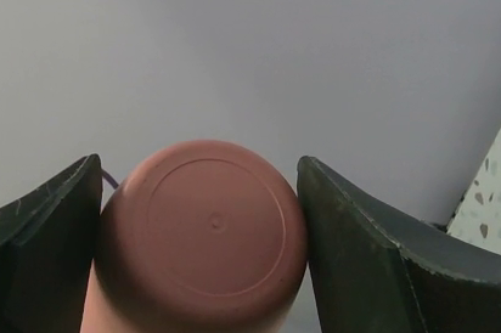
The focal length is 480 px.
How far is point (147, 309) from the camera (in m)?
0.12
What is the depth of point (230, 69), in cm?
64.0
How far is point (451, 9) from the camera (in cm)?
60.3
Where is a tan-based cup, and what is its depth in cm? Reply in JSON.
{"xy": [200, 265], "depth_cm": 11.9}
